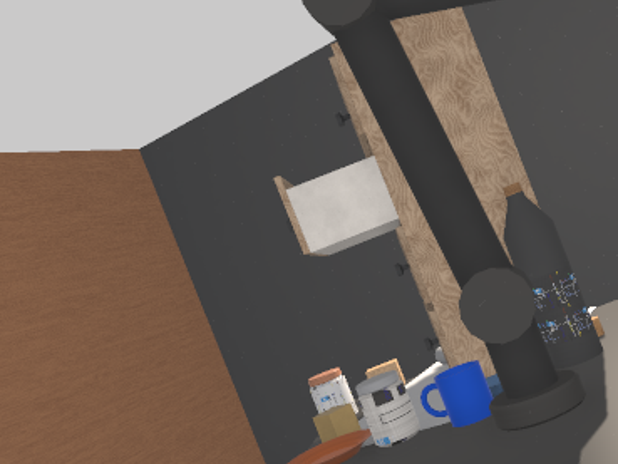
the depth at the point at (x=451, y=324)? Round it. Depth: 4 ft.
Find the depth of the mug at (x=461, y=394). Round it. It's 4 ft away.
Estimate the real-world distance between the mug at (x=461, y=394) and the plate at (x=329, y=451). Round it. Estimated: 1 ft.
